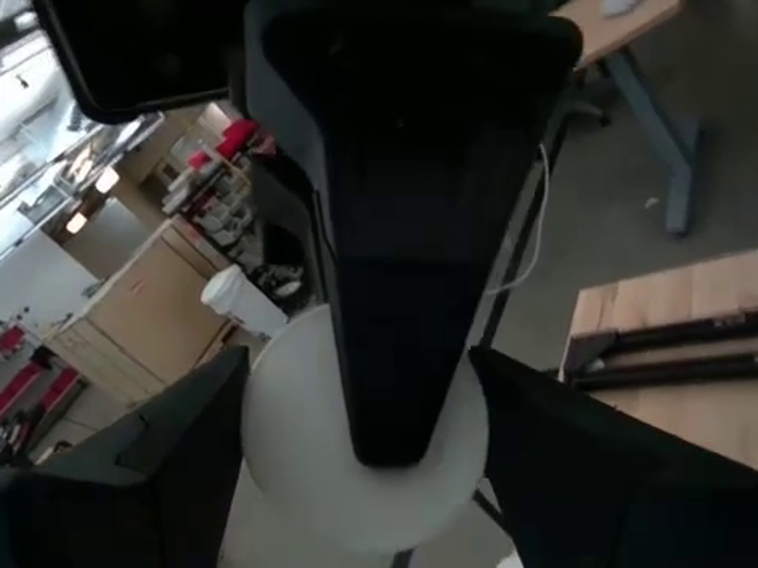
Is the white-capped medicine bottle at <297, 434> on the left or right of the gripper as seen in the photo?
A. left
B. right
A
